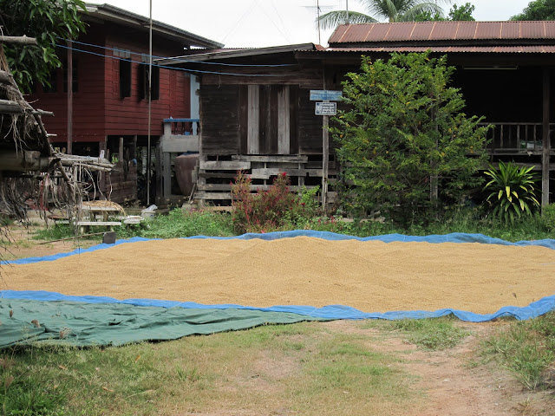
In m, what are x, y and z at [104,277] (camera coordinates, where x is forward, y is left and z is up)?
(9.95, 2.48, -1.00)

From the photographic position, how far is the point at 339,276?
379 inches

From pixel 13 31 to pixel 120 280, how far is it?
3659mm

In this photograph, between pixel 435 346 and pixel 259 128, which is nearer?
pixel 435 346

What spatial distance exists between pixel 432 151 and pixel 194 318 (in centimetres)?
719

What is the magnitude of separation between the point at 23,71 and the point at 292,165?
30.0 feet

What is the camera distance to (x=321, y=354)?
21.0 ft

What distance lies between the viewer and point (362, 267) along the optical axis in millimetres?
9875

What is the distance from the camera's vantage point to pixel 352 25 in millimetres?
19391

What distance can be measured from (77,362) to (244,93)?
1247cm

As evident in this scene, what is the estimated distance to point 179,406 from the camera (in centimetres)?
511

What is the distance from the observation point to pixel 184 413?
500 centimetres

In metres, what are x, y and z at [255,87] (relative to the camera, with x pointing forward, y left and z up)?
(17.45, 0.56, 3.05)

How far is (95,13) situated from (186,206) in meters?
5.77

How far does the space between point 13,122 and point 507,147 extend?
13931 mm

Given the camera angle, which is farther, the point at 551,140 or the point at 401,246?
the point at 551,140

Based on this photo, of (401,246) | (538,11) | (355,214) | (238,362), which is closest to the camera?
(238,362)

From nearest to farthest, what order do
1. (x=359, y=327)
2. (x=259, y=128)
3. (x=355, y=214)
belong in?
(x=359, y=327), (x=355, y=214), (x=259, y=128)

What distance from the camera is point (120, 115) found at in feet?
71.2

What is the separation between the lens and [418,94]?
50.0ft

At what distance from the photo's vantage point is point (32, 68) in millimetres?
9594

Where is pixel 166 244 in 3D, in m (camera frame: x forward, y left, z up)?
(12.44, 2.00, -0.66)
